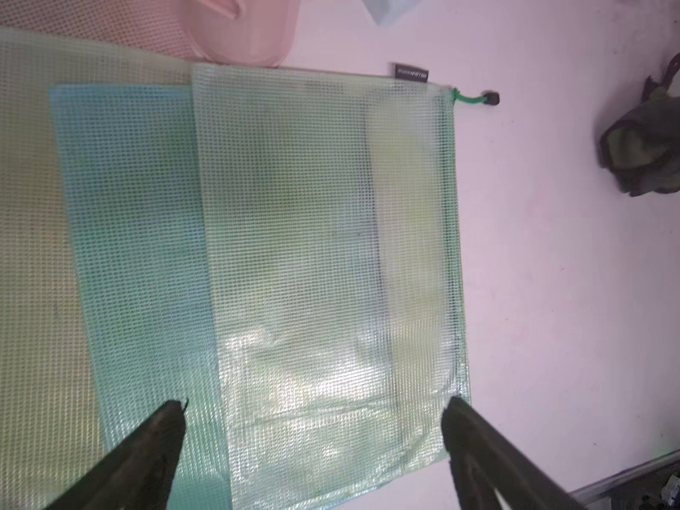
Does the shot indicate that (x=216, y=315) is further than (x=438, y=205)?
No

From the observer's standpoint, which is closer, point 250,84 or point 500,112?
point 250,84

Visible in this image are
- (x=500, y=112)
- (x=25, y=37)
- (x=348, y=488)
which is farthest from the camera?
(x=500, y=112)

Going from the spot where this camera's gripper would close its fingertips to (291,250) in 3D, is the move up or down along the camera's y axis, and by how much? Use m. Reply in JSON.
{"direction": "up", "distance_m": 0.052}

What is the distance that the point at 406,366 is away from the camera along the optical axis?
0.280 metres

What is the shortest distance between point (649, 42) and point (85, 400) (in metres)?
0.670

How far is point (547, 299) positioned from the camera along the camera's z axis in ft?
1.110

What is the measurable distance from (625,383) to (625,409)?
0.032 metres

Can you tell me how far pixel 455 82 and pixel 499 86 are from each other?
5.4cm

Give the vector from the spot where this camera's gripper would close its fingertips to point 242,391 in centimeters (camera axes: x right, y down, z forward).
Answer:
(-6.9, 5.1, 12.3)

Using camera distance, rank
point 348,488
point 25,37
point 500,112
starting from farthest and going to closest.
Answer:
point 500,112, point 348,488, point 25,37

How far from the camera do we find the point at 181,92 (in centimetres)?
19.6

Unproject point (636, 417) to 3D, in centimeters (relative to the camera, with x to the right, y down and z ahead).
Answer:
(37.9, 19.5, 40.2)

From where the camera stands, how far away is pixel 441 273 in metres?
0.292

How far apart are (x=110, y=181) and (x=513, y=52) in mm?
391

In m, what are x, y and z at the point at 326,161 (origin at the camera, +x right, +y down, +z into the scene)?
(-0.013, -0.076, 0.247)

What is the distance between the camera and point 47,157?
16.9cm

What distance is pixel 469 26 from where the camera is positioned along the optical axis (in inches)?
11.53

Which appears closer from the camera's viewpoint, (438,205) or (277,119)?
(277,119)

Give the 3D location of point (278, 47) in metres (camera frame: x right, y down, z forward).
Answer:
(-0.047, -0.147, 0.211)

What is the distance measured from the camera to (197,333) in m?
0.200

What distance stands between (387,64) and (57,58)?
25.1cm

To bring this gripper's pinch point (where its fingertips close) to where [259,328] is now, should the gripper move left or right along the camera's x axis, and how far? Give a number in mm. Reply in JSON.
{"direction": "left", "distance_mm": 57}

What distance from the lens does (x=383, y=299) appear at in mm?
269

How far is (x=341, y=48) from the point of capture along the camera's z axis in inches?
9.80

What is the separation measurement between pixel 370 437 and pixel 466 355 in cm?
12.4

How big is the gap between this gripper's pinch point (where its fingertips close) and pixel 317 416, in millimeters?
171
